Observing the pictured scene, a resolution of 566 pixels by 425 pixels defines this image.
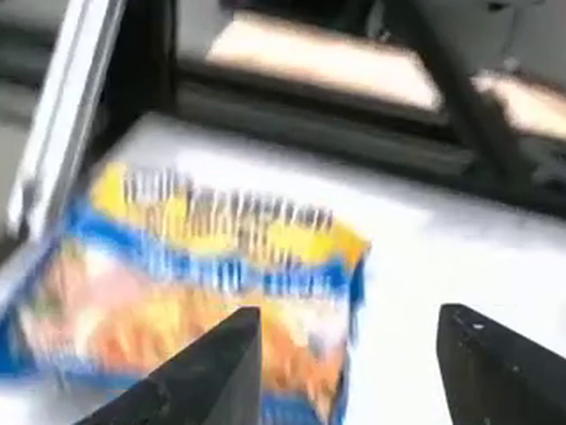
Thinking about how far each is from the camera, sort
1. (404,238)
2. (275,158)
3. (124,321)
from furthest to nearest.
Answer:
1. (275,158)
2. (404,238)
3. (124,321)

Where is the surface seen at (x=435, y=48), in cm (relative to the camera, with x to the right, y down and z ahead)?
(7.7, -8.2, 28.7)

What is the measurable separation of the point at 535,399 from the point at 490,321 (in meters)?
0.03

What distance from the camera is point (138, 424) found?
6.1 centimetres

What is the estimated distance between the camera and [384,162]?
0.33 metres

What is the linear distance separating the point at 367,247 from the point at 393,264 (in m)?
0.04

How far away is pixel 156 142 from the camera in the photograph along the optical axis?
13.32 inches

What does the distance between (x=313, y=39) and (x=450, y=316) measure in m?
0.42

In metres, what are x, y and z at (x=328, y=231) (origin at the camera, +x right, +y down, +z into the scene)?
(0.020, 0.008, 0.247)

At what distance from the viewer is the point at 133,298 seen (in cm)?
20.1

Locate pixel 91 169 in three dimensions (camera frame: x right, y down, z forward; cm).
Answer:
(-10.4, -2.3, 31.3)

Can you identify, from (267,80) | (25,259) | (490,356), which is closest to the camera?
(490,356)

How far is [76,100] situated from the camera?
285 millimetres

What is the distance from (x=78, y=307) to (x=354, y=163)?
193 mm

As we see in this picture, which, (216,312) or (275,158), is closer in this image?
(216,312)

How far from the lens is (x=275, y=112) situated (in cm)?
35.7

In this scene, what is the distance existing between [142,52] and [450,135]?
18.8 cm

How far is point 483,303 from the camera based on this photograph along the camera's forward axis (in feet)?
0.87

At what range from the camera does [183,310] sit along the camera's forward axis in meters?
0.20

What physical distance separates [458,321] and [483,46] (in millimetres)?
2797

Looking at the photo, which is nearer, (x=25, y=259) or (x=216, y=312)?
(x=216, y=312)

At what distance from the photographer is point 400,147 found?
0.34 metres
